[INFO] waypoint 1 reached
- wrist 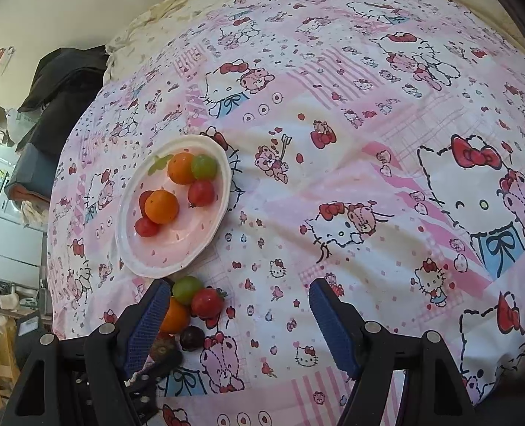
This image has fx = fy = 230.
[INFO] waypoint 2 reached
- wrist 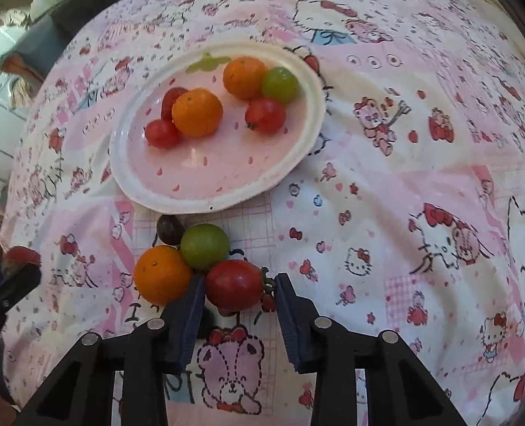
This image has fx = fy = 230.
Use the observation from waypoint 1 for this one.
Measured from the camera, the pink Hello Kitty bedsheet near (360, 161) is 199mm away.
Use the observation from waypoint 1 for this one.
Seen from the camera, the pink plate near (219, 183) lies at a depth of 264mm.
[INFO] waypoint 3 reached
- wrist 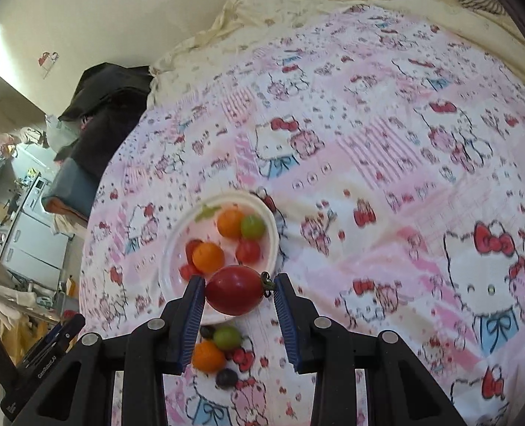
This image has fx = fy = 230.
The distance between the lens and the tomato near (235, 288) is 114mm.
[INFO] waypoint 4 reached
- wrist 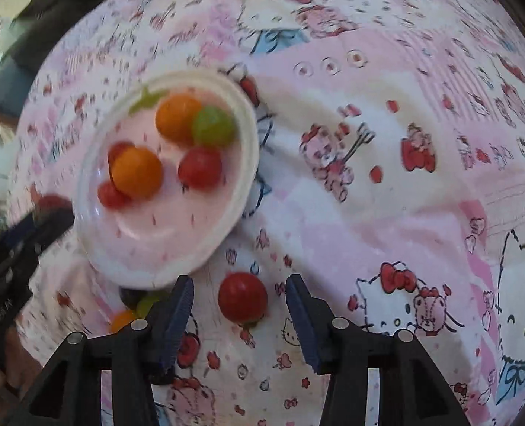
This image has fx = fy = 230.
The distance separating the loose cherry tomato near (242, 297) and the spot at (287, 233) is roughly 46mm.
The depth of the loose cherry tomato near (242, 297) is 123mm.
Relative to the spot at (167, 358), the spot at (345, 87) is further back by 72mm.
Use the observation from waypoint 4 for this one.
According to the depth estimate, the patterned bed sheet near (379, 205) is 129mm from the camera.
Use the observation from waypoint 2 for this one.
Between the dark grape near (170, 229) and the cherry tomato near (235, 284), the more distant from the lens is the dark grape.
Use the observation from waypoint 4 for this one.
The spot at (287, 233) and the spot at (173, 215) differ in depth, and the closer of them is the spot at (287, 233).
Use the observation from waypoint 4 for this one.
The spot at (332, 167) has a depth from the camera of 140mm.
